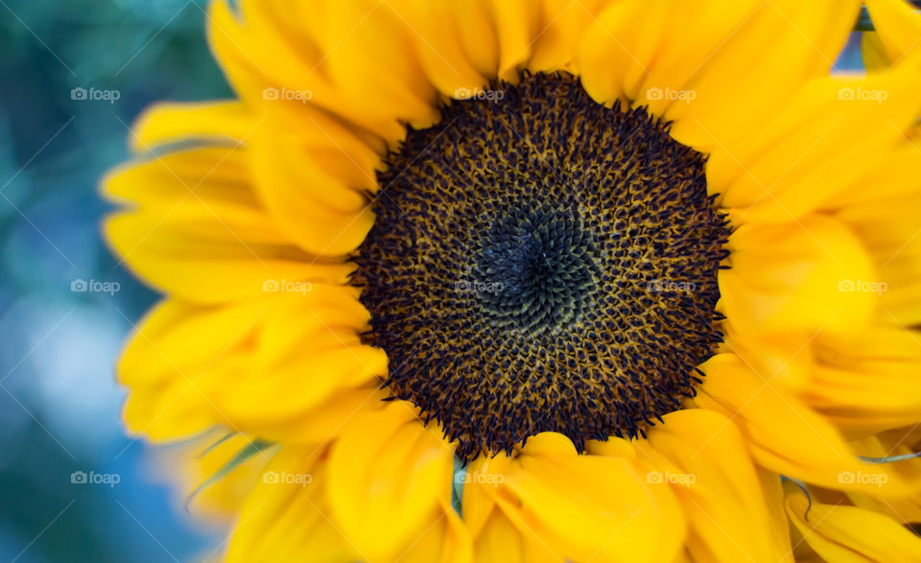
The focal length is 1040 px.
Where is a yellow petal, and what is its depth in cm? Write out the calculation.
Position in the image: (203, 228)
Endpoints: (104, 186), (342, 282)
Apparent span = sqrt((342 - 104)**2 + (282 - 186)**2) = 257 px
Real span ~ 4.1 cm
Depth = focal length * real span / apparent span = 1040 * 4.1 / 257 = 16.6 cm
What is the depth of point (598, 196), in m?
0.20
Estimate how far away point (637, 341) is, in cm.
19.8
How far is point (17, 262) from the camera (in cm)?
19.4
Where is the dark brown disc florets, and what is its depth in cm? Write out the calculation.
Position in the image: (541, 269)
Endpoints: (498, 450), (581, 87)
Apparent span = sqrt((581 - 498)**2 + (450 - 87)**2) = 372 px
Real span ~ 7.0 cm
Depth = focal length * real span / apparent span = 1040 * 7.0 / 372 = 19.6 cm
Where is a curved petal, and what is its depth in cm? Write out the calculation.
Position in the image: (250, 366)
Endpoints: (120, 378), (385, 357)
Apparent span = sqrt((385 - 120)**2 + (378 - 357)**2) = 266 px
Real span ~ 4.3 cm
Depth = focal length * real span / apparent span = 1040 * 4.3 / 266 = 16.8 cm
